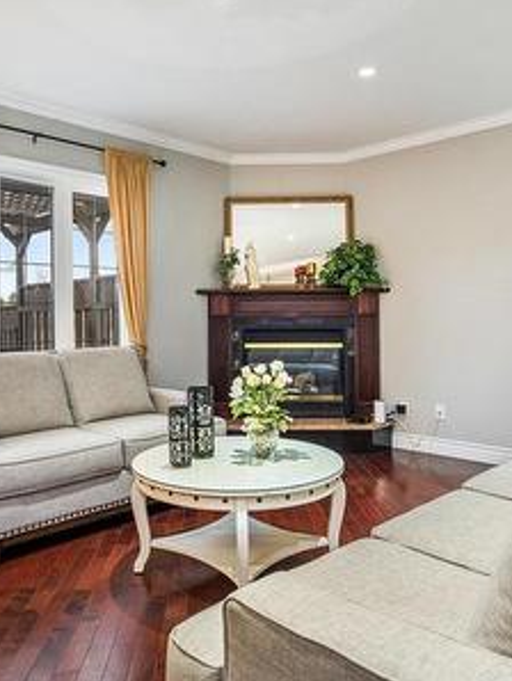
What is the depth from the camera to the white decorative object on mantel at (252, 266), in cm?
486.7
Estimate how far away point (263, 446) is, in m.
2.473
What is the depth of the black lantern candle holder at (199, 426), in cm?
250.4
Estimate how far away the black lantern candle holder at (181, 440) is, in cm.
235.4
